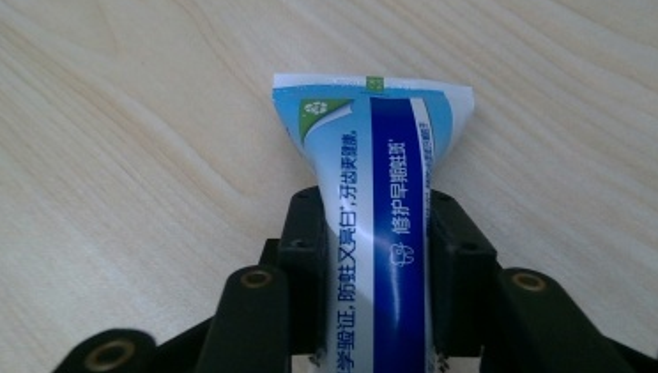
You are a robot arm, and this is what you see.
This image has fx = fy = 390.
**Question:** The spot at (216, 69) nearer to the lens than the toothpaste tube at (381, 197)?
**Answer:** no

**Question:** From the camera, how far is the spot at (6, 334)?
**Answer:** Roughly 115 millimetres.

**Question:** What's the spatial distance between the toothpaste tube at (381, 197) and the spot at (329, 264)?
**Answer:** They're about 18 millimetres apart.

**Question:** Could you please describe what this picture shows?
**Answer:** A black gripper is holding a blue and white toothpaste tube with Chinese writing on it, above a pale wood-grain surface.

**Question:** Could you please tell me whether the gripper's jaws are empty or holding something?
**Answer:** The jaws are holding something between them.

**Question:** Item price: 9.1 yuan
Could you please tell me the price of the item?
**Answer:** 9.1 yuan

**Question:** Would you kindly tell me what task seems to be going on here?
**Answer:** The gripper seems to be picking up or holding a tube of toothpaste.

